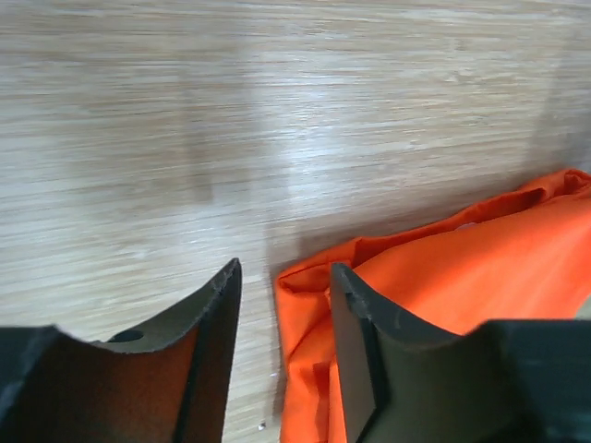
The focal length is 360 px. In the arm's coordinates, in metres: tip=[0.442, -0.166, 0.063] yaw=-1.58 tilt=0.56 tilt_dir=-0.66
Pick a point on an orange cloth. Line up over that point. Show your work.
Orange cloth: at (515, 265)
Going straight down, the gripper lands at: (256, 222)
Offset right in the picture ≈ 0.142 m
Offset up in the picture ≈ -0.032 m
Picture right, in the arm's axes = (cos(yaw), sin(yaw)) = (cos(-1.58), sin(-1.58)) = (-0.009, -1.000)
Picture up, in the arm's axes = (-sin(yaw), cos(yaw)) = (1.000, -0.009)
Move = offset right × picture right + offset up × picture up = 0.142 × (-0.009, -1.000) + (-0.032) × (1.000, -0.009) = (-0.033, -0.142) m
New position = tip + move = (0.442, -0.166) + (-0.033, -0.142) = (0.409, -0.308) m
Length of the move = √((-0.033)² + (-0.142)²) = 0.146 m
Already lined up (within 0.02 m)? 0.146 ≥ 0.02, so no
